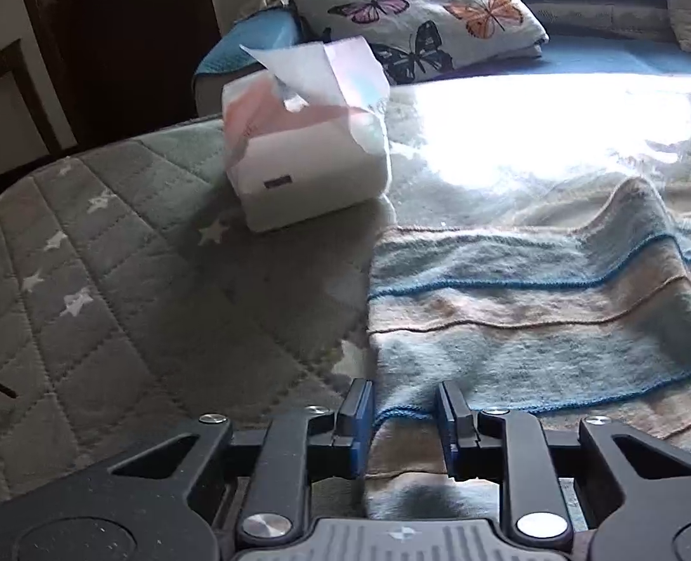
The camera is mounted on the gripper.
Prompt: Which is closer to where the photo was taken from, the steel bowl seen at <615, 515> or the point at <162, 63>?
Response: Not in view

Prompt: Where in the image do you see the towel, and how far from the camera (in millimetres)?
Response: <624, 313>, 184 mm

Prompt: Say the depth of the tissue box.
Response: 252 mm

